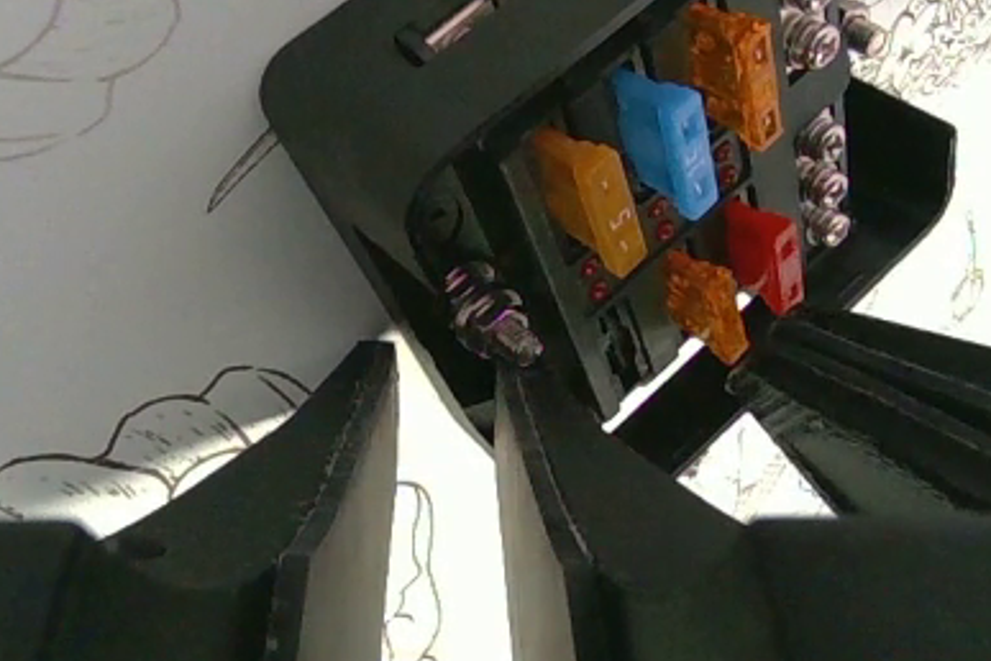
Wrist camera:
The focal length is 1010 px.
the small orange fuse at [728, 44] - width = 1.0 cm
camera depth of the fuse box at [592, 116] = 11.8 cm
